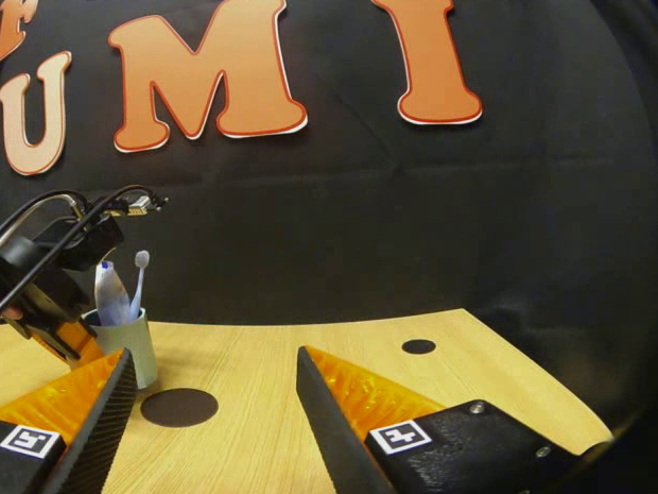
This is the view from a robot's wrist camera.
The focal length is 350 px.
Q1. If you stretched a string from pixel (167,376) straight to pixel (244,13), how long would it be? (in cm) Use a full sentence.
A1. The segment joining pixel (167,376) and pixel (244,13) has a length of 64.1 centimeters.

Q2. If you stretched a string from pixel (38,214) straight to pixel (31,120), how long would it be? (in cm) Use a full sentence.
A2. The segment joining pixel (38,214) and pixel (31,120) has a length of 24.9 centimeters.

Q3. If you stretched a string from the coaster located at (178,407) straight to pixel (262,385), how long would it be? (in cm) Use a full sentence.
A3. The segment joining the coaster located at (178,407) and pixel (262,385) has a length of 10.7 centimeters.

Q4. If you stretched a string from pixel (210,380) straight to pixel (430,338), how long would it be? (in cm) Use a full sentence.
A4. The segment joining pixel (210,380) and pixel (430,338) has a length of 33.0 centimeters.

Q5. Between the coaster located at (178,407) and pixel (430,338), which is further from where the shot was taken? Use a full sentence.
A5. Given pixel (430,338) and the coaster located at (178,407), the farther one from the lens is pixel (430,338).

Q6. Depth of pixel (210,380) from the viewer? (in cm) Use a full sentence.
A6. The distance between the lens and pixel (210,380) is 38.8 centimeters.

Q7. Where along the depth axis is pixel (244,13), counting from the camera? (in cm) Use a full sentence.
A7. The z-distance from the camera to pixel (244,13) is 42.7 centimeters.

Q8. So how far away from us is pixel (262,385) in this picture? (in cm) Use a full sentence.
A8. Along the camera's viewing axis, pixel (262,385) is 38.7 centimeters out.

